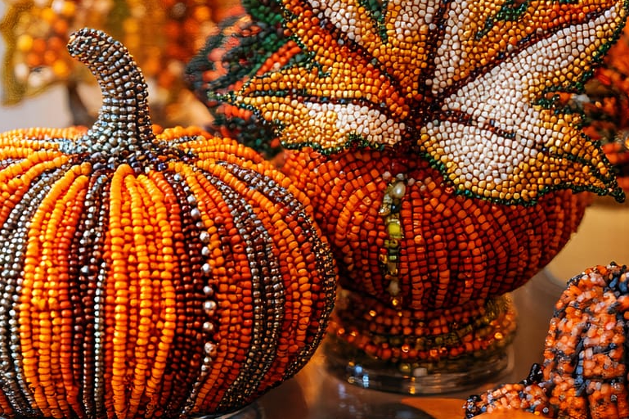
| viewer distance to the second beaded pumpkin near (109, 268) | 17.9 inches |
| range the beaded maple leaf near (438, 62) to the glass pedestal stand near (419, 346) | 3.3 inches |
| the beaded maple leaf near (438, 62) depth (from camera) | 19.0 inches |
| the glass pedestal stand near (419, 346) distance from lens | 20.5 inches |
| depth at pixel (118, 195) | 18.4 inches |
